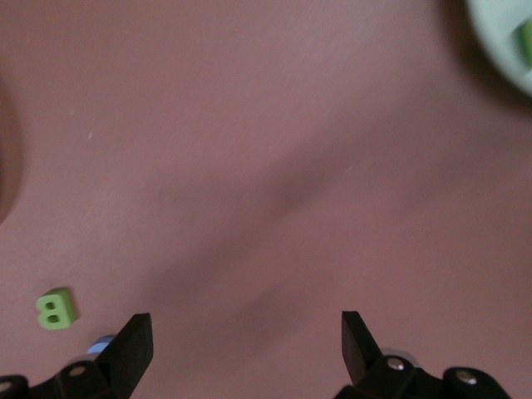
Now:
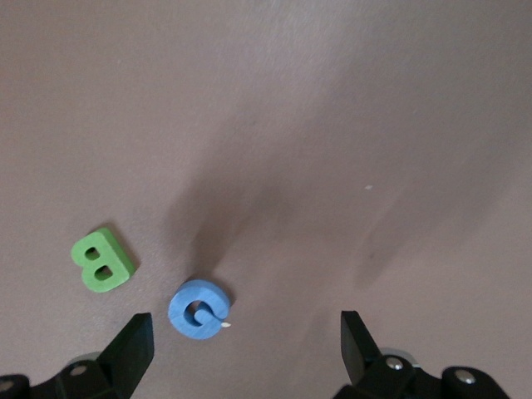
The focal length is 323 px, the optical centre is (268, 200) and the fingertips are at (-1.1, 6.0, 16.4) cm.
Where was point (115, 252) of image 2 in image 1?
[65, 306]
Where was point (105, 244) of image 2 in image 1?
[60, 301]
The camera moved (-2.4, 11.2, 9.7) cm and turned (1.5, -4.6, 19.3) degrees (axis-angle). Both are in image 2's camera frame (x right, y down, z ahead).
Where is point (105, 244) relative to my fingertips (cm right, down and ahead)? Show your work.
Same point in image 1: (60, 301)
Lens distortion: small
With the camera's turn undone = (60, 301) rotated by (-1.5, 4.6, -19.3) degrees = (137, 363)
Disparity in y = 363 - 244 = 119 px
Pixels from centre = 363 - 200 = 163 px
Depth = (focal length · move down - pixels from centre · move ahead) / disparity = (323 · 11.2 - 163 · 9.7) / 119 = (3617.6 - 1581.1) / 119 = 2036.5 / 119 = 17.1 cm
Right of the camera = (x - centre x) · depth / focal length = (105 - 268) · 17.1 / 323 = -8.6 cm
Down from the camera = (y - centre y) · depth / focal length = (244 - 200) · 17.1 / 323 = 2.3 cm
Offset = (right, down, depth) - fingertips = (-8.6, 2.3, 17.1) - (-1.1, 6.0, 16.4) = (-7.5, -3.7, 0.7) cm
Would the fingertips close on that exact spot? no
